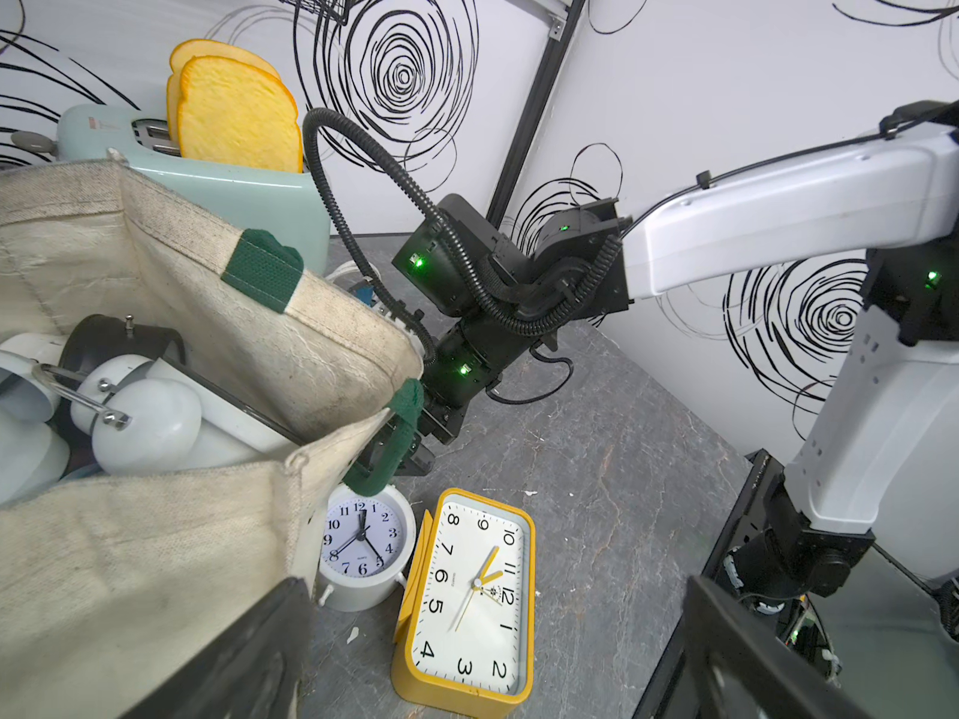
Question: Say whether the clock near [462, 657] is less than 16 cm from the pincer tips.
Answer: No

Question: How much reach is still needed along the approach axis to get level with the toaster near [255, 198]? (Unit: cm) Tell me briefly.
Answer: About 36.8 cm.

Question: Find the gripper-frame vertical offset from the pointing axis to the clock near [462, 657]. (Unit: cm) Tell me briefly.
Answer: Go 22.5 cm down.

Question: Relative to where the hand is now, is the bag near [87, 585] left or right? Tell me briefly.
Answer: Pretty sure it's left.

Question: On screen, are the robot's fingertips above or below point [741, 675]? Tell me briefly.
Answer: In the shot, the robot's fingertips are above point [741, 675].

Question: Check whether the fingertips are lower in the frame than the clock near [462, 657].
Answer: No.

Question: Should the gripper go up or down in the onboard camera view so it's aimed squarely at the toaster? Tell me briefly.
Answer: Up.

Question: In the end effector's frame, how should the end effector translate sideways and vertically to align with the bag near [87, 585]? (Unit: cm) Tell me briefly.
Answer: The gripper should go 12.9 cm left and 2.7 cm down.

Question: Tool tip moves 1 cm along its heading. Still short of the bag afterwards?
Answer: Yes

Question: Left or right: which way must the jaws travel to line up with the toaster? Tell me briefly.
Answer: Looks like left.

